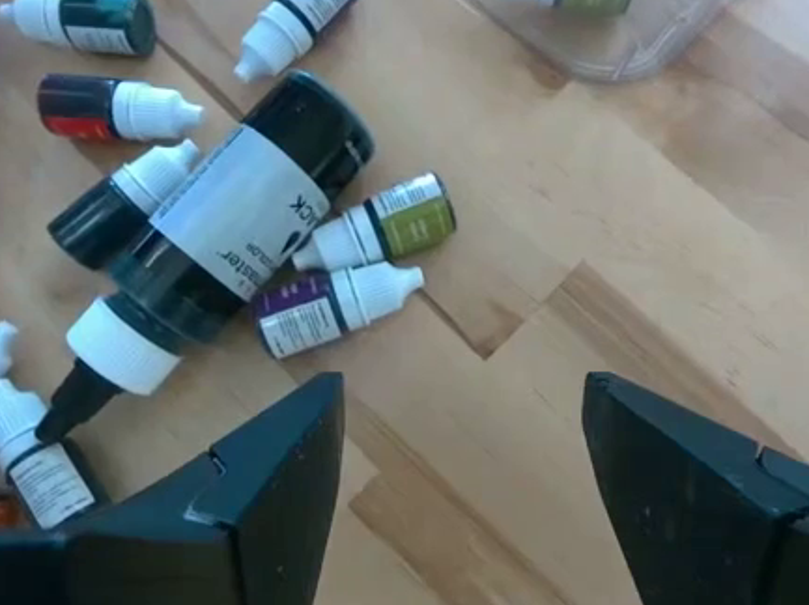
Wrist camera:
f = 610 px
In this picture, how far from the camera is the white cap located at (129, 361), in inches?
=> I'd estimate 6.1 in.
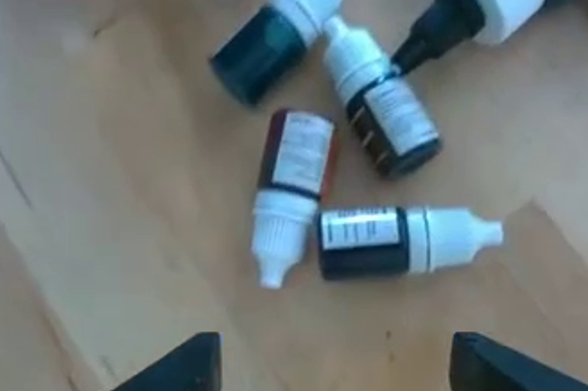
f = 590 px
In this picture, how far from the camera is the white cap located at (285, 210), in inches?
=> I'd estimate 6.1 in.
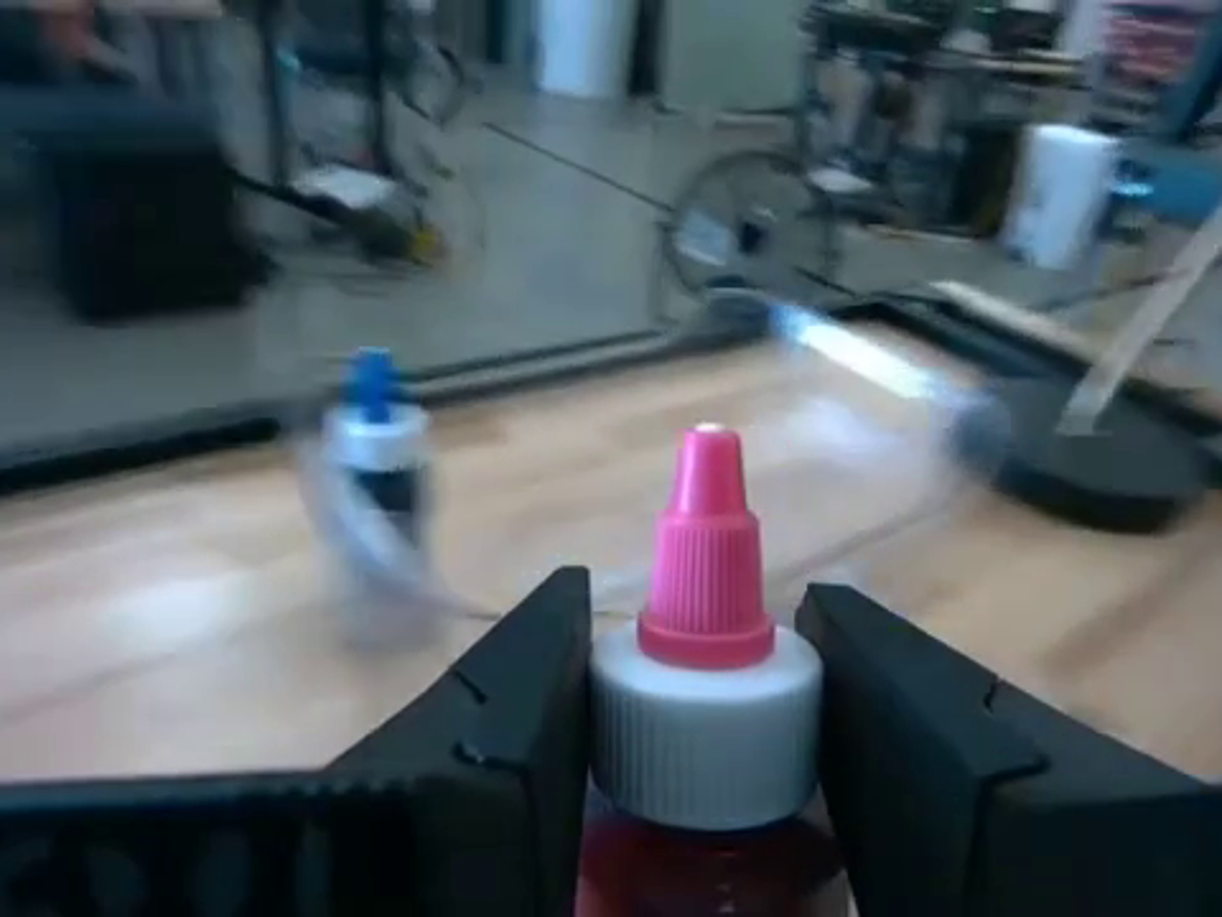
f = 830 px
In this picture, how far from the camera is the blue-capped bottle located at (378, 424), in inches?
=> I'd estimate 11.1 in.
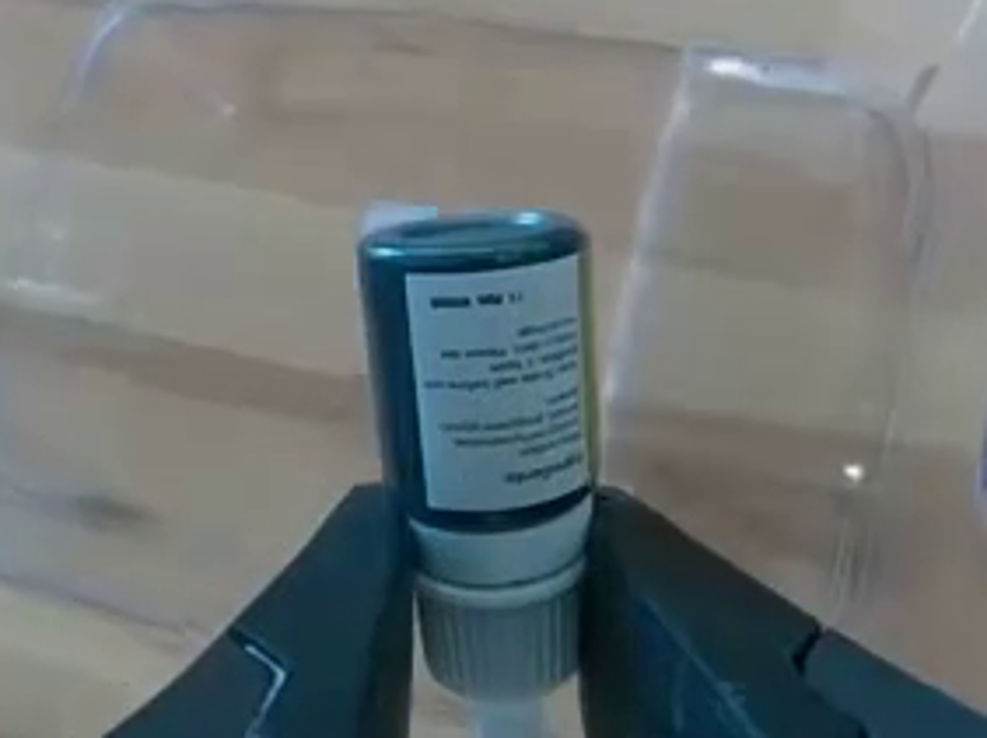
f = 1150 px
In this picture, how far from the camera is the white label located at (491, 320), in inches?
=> I'd estimate 3.5 in.
